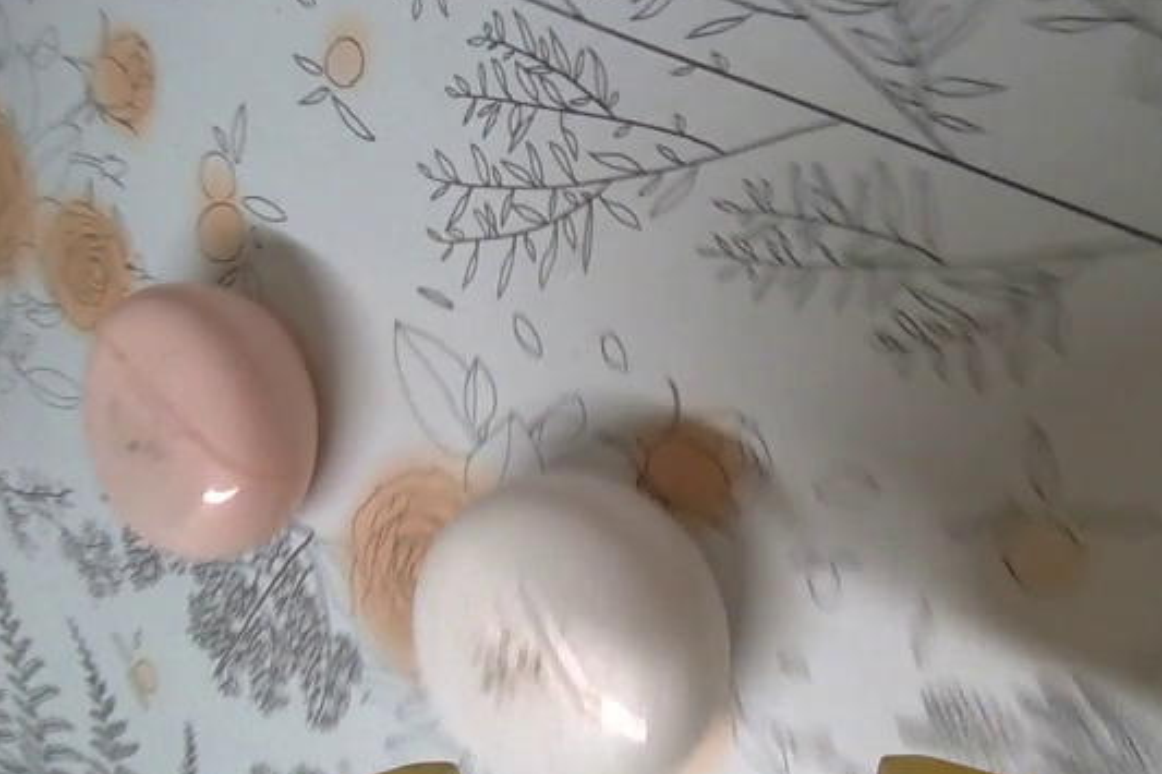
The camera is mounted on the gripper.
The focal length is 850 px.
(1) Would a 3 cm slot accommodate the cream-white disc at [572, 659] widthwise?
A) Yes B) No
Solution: B
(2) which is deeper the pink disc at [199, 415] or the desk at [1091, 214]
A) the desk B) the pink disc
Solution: B
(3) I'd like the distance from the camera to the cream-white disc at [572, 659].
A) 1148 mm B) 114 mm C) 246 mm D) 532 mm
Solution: B
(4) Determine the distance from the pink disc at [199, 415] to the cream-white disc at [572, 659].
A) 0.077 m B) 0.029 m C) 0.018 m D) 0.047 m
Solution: A
